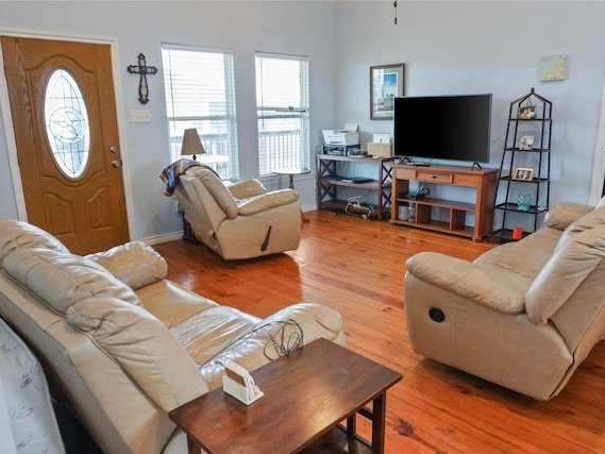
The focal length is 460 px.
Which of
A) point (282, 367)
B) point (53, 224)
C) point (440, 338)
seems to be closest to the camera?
point (282, 367)

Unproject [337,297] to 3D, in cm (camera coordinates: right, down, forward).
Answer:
(26, 53, 343)

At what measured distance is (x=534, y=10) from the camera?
4472mm

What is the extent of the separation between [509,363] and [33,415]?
1.85 meters

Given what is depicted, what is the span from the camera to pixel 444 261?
217 centimetres

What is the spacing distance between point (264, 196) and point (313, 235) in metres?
1.22

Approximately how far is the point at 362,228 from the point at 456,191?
1.18 meters

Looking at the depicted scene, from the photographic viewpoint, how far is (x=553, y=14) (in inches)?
171

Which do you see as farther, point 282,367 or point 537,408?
point 537,408

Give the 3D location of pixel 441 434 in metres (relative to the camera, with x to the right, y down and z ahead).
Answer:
(0.60, 0.89, 1.96)

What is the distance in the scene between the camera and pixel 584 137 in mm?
4352

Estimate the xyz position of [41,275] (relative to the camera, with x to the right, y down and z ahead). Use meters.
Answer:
(-0.74, 0.14, 1.31)

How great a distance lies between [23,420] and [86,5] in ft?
13.4

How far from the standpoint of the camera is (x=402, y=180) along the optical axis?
5441 millimetres

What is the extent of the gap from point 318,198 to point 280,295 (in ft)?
10.5

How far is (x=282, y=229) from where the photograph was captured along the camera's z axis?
421 cm

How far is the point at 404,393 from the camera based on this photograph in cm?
224

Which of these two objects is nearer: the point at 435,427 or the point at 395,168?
the point at 435,427

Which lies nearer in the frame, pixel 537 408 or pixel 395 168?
pixel 537 408

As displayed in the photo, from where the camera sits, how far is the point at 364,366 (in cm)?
137

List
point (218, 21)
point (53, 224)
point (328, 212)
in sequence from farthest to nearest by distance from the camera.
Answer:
point (328, 212) > point (218, 21) > point (53, 224)

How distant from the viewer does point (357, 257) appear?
14.3 ft

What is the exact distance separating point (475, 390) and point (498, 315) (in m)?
0.47
